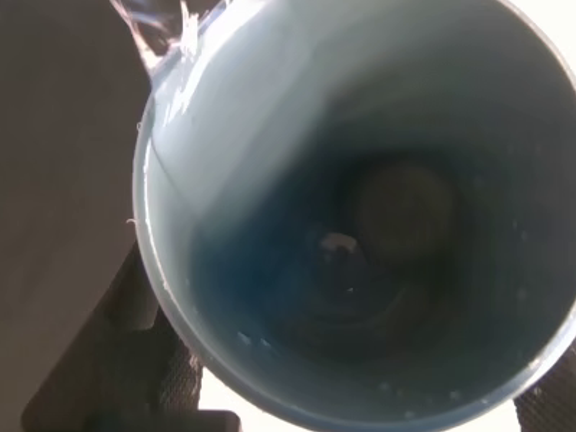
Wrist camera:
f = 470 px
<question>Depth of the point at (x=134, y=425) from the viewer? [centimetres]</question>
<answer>Roughly 6.7 cm.</answer>
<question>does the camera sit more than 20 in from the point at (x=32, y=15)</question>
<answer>no</answer>
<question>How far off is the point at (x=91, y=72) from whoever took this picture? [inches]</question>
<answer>It's about 9.7 in away.</answer>
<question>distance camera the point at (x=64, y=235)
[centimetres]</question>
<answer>Its depth is about 28.0 cm.</answer>
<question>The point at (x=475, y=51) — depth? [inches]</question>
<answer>That's 3.3 in.</answer>
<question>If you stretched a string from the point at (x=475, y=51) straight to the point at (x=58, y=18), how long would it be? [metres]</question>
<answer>Close to 0.200 m.</answer>
